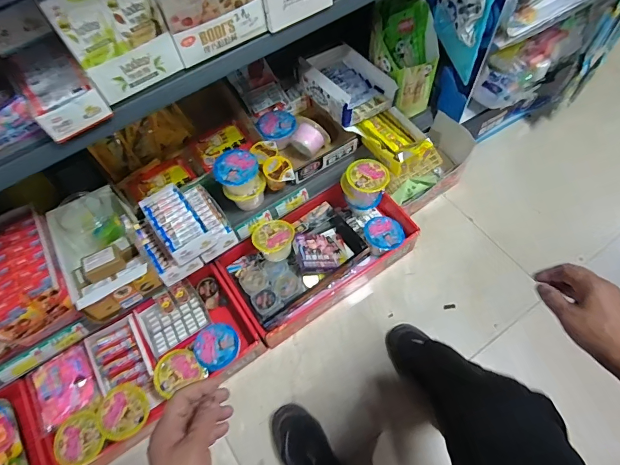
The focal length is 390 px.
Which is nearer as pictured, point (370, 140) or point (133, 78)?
point (133, 78)

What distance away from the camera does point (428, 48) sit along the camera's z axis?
37.29 inches

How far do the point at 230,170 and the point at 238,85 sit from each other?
0.927 feet

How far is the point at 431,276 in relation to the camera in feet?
3.264

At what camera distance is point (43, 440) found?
2.474 ft

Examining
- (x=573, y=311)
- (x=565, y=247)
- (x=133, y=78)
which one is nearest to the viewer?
(x=573, y=311)

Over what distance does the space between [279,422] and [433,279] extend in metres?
0.504

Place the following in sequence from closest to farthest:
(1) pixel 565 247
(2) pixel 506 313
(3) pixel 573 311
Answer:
1. (3) pixel 573 311
2. (2) pixel 506 313
3. (1) pixel 565 247

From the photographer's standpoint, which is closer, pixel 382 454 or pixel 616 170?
pixel 382 454

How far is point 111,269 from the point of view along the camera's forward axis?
743 millimetres

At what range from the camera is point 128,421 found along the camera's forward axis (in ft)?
2.508

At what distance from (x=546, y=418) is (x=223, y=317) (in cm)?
68.1

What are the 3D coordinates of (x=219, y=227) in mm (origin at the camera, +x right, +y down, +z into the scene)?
(-188, -10, 804)

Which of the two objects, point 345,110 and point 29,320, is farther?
point 345,110

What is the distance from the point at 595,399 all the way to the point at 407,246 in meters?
0.498

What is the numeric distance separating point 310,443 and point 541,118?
3.940ft

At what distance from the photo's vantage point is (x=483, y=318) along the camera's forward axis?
0.939 metres

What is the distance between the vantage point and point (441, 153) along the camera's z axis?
3.640 ft

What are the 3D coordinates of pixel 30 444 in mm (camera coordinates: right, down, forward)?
(-571, 432, 788)

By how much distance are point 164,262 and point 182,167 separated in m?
0.275

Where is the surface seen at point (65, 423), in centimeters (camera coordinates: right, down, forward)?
(-48.7, 38.1, 77.1)

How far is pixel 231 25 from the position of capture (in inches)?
22.55

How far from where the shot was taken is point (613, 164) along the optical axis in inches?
52.81
